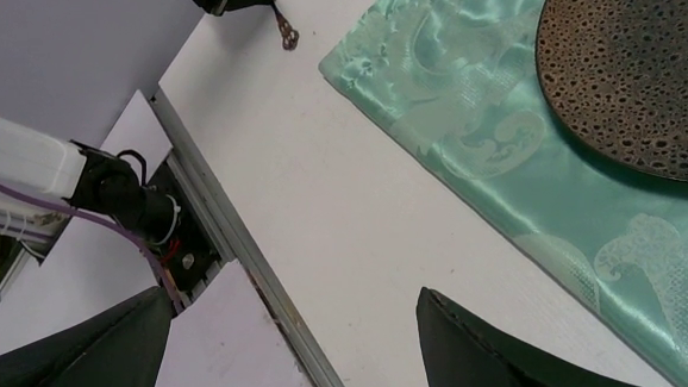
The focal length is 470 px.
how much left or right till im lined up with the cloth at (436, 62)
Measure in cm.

right by 12cm

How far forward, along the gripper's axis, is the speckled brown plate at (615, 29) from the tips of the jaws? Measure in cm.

24cm

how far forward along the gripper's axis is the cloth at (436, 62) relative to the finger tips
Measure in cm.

31cm

